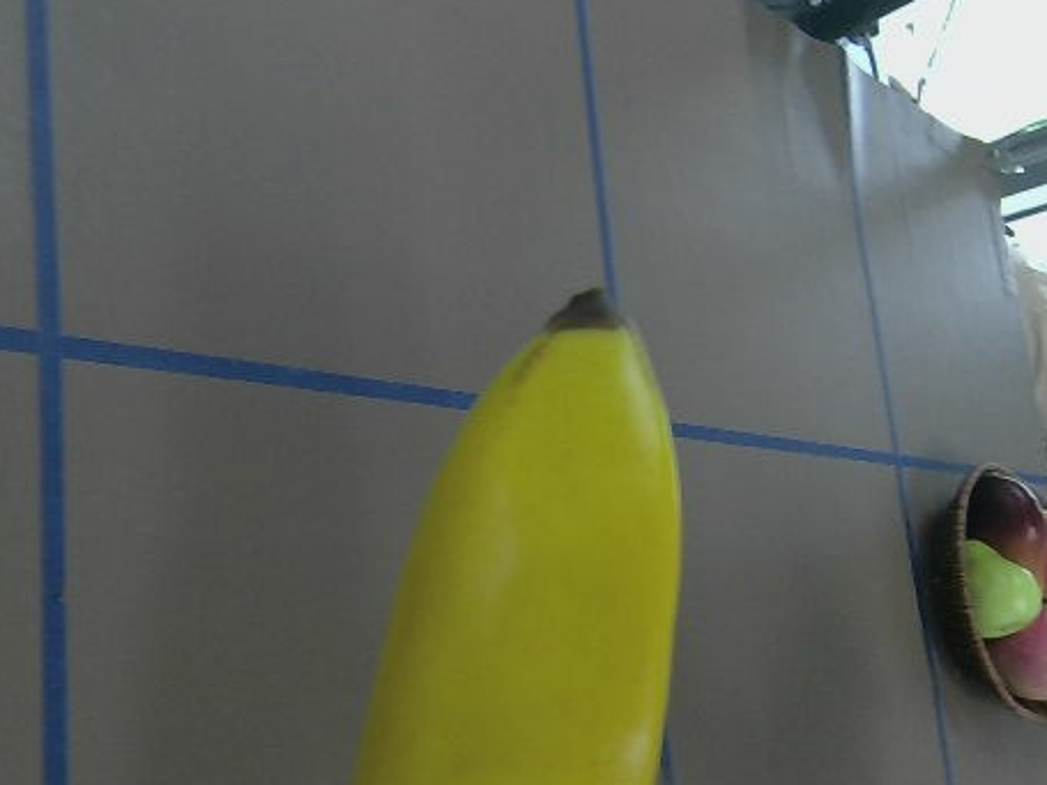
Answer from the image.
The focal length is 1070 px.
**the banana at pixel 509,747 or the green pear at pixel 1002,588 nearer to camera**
It looks like the banana is nearer.

